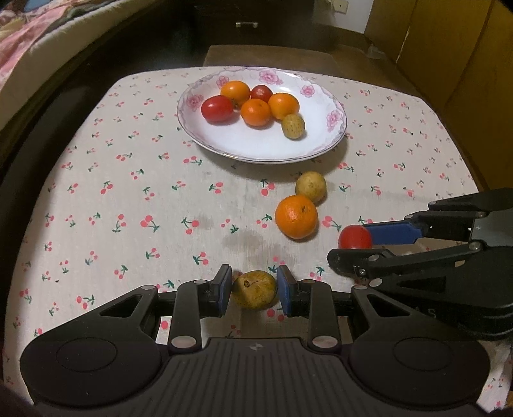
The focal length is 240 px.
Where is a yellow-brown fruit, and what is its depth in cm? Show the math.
Position in the image: (253, 289)
Opposite edges: (254, 270), (254, 310)
Size in pixels = 310 − 270 = 40 px
Physical size ≈ 2.6 cm
Depth = focal length × physical size ÷ size in pixels = 240 × 2.6 ÷ 40 = 15.6 cm
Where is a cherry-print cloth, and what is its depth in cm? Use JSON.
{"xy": [128, 192], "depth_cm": 20.8}
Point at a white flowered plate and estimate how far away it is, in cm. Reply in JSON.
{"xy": [253, 144], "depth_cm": 24.2}
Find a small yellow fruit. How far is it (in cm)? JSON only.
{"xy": [292, 126], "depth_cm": 23.4}
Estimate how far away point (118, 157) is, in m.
0.23
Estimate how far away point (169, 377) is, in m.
0.05
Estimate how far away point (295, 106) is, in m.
0.25
